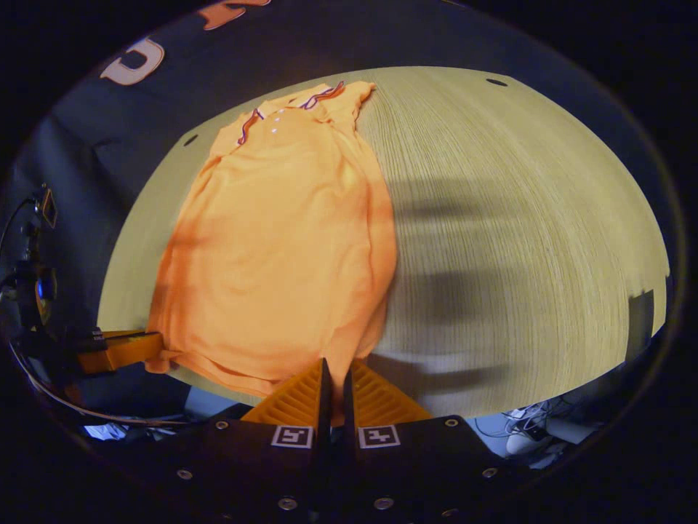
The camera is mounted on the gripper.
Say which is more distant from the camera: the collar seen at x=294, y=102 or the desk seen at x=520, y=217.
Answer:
collar
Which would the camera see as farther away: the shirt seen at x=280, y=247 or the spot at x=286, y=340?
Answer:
shirt seen at x=280, y=247
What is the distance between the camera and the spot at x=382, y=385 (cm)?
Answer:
10.3
